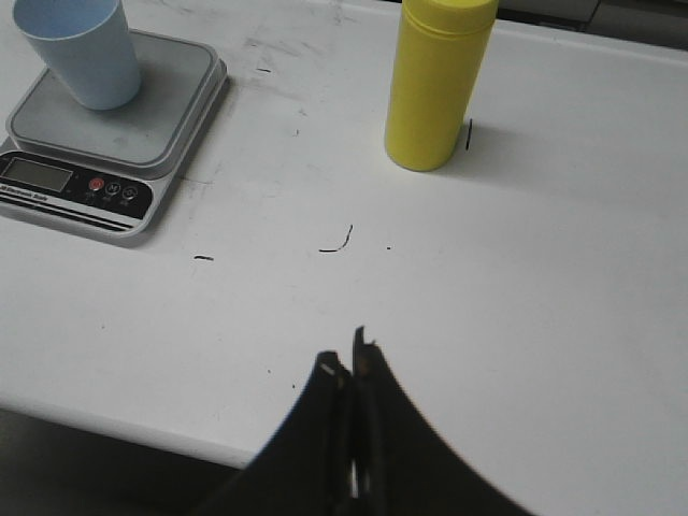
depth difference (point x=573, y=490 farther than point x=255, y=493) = 278 millimetres
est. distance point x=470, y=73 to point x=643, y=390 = 254 millimetres
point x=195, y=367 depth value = 379 millimetres
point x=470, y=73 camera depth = 374 millimetres
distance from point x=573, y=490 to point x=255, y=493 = 345 millimetres
